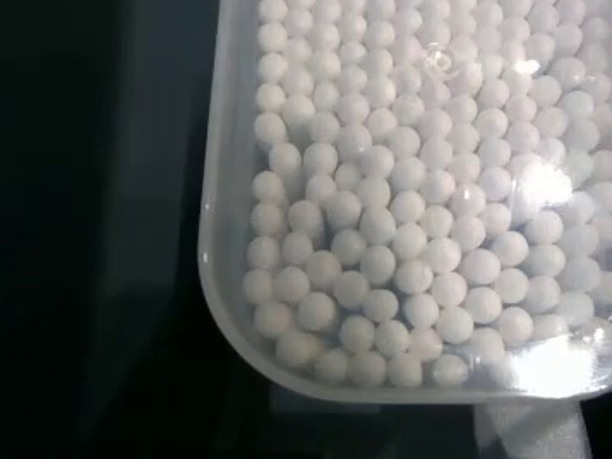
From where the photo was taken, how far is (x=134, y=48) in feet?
0.64

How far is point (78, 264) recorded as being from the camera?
181 millimetres

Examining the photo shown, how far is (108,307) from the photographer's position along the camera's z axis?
6.98 inches

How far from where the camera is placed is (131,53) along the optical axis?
0.640 feet

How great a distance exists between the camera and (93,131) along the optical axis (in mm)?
191

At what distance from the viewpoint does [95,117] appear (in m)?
0.19

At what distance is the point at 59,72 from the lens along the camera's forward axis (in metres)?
0.20

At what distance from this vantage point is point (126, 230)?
182 millimetres

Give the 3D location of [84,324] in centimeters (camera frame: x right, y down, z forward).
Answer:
(-6.5, 2.8, 17.7)

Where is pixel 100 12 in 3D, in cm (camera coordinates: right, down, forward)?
(-7.0, -7.5, 19.9)

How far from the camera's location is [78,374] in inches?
6.85
